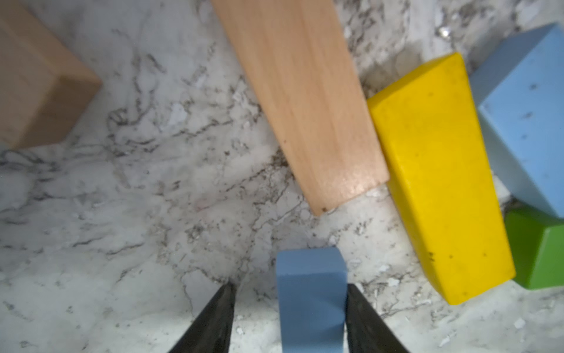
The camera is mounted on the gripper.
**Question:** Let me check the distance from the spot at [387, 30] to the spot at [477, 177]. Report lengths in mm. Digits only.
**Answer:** 59

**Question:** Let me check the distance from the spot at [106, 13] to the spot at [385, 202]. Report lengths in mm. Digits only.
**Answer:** 121

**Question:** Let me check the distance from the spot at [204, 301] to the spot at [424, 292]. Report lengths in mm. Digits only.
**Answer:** 115

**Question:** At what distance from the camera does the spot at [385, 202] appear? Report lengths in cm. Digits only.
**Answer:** 8.9

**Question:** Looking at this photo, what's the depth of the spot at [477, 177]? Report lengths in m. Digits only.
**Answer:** 0.072

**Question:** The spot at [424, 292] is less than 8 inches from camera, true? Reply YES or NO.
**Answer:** YES

